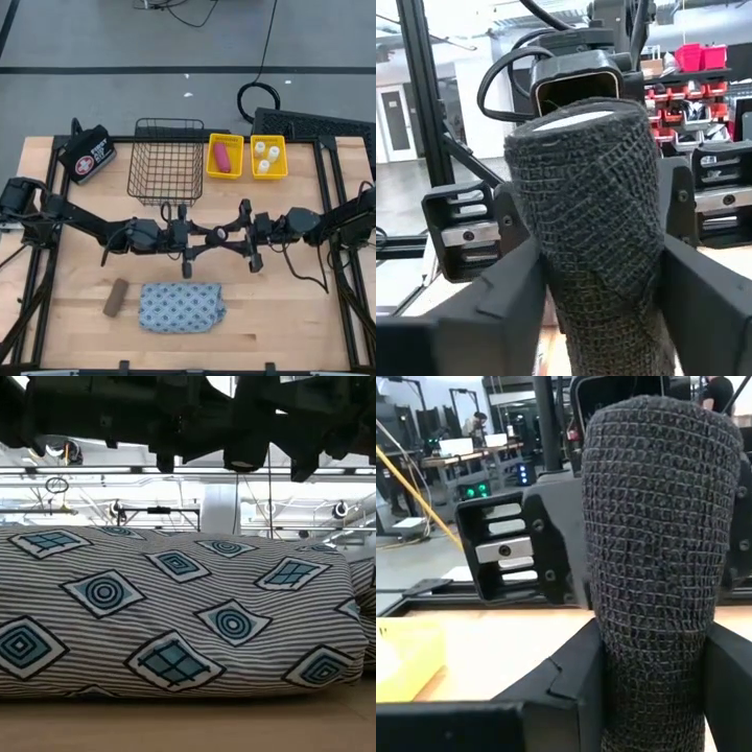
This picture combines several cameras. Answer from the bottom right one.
Input: How far away does pixel x=622, y=730 sit from the point where this was shot? A rough figure will do.
Output: 0.09 meters.
Input: Which of the two, pixel x=687, y=673 or pixel x=421, y=451, is further from the camera?
Output: Pixel x=421, y=451.
Input: Estimate how far from the lens pixel x=710, y=436 is. A rough figure will do.
Output: 0.07 meters.
